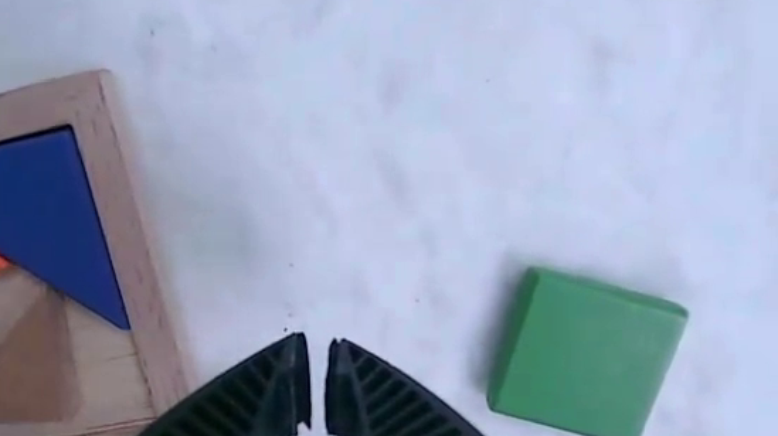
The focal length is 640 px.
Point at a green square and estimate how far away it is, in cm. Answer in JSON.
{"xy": [585, 354], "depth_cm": 14.7}
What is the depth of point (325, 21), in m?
0.141
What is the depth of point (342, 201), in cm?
15.0
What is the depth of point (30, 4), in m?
0.143
